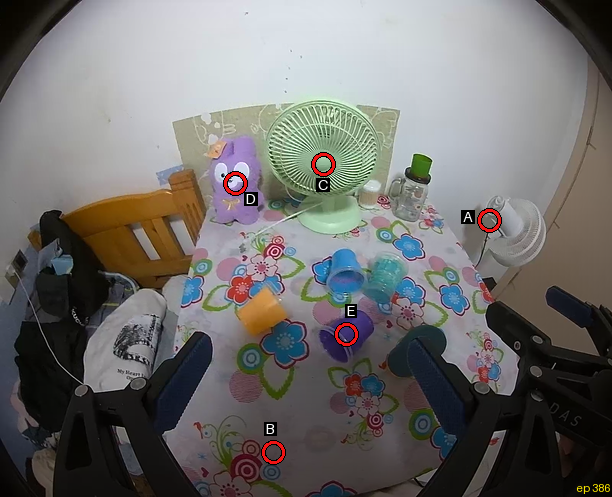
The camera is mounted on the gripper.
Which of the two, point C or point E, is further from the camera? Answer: Point C.
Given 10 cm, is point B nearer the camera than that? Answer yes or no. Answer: No.
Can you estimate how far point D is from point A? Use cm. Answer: 108.0 cm.
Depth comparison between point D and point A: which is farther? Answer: Point A.
